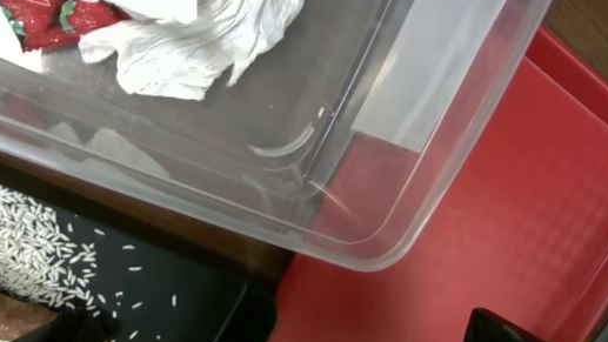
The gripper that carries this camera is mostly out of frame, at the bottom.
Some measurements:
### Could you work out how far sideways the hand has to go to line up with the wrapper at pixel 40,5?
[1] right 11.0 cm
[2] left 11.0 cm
[2]

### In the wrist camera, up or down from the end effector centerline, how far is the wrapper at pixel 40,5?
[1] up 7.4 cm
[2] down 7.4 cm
[1]

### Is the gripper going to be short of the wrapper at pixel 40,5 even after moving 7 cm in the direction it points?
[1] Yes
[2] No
[1]

